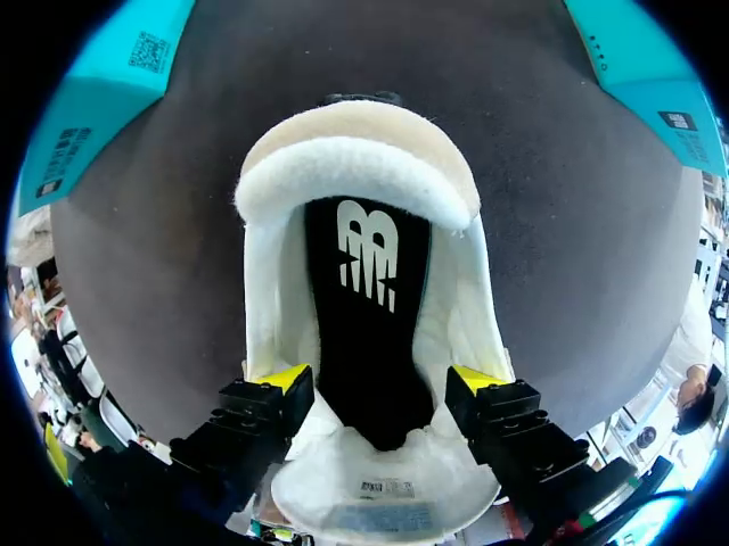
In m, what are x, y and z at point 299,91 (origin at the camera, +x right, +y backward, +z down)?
(-0.053, -0.114, -0.124)

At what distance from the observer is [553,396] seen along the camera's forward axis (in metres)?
0.24

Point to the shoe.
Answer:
[354, 171]

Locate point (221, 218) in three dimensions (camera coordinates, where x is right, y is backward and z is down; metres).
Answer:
(-0.117, -0.144, -0.045)

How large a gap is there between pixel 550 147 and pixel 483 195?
0.08 m

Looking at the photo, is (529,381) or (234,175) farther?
(529,381)

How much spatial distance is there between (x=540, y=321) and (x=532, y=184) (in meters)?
0.12

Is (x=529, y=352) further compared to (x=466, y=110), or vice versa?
(x=529, y=352)

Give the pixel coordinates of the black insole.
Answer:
(367, 320)

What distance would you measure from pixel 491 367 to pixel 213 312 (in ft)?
0.69

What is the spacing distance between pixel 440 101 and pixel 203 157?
172 mm

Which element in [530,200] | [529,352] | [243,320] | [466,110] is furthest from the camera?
[529,352]

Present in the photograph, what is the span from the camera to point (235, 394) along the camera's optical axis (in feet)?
0.22

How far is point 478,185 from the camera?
0.14m

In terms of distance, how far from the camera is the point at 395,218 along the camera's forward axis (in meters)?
0.11

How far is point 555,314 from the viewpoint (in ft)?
0.61

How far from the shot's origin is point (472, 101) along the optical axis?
4.72 inches

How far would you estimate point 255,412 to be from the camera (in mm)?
63

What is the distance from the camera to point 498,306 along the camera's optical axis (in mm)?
179

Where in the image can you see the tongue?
(382, 495)
